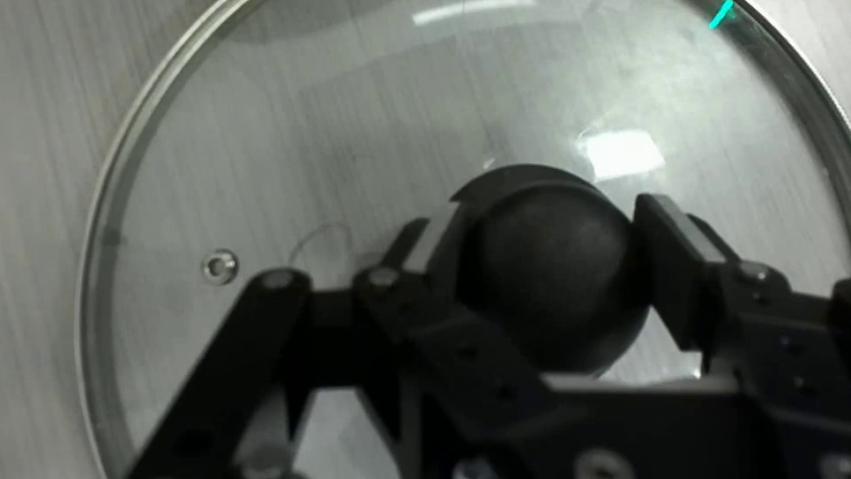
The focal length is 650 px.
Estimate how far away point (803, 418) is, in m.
0.077
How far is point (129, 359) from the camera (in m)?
0.194
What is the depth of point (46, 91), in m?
0.206
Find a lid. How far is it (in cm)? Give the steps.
Position in the image: (471, 36)
Edge pixels: (88, 233), (803, 59)
Apparent size = sqrt((803 - 88)^2 + (233 - 59)^2) = 736 px
Real size: about 24.3 cm
Distance = focal length * real size / apparent size = 650 * 24.3 / 736 = 21.5 cm
